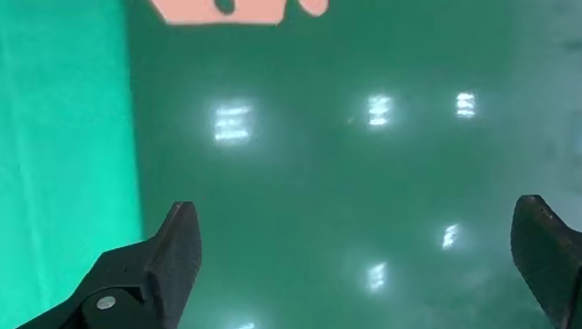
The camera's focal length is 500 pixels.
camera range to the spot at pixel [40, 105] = 0.460 m
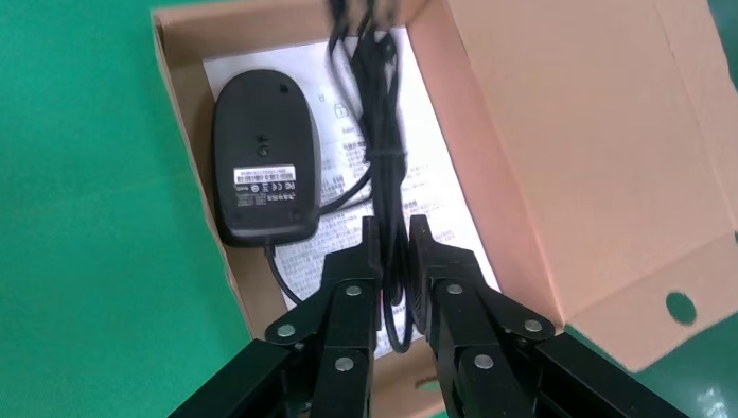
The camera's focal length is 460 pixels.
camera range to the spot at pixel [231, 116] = 0.256 m
